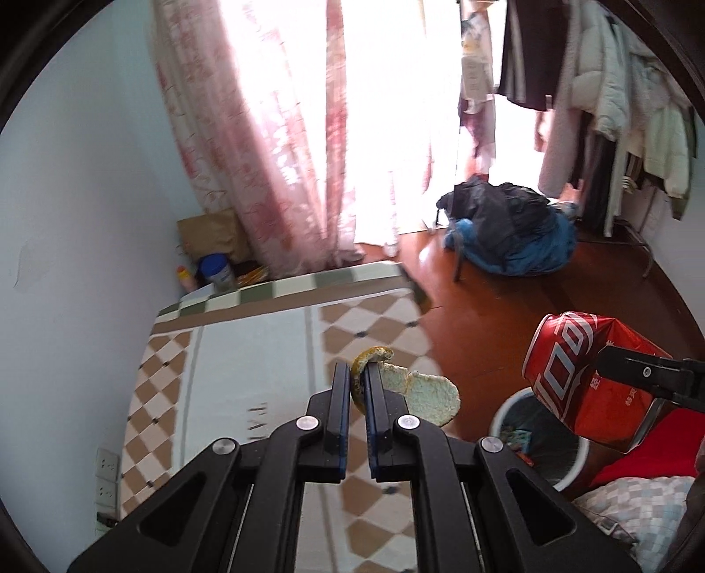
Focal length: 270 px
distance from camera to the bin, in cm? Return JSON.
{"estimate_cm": 48.6}
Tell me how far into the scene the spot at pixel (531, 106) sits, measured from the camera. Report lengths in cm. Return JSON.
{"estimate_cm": 56.0}
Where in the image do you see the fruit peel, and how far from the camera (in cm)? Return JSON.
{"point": [423, 397], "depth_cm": 14.0}
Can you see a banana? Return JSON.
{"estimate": false}
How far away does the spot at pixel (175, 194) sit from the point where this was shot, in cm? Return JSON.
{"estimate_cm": 92.0}
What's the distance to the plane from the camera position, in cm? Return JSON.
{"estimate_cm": null}
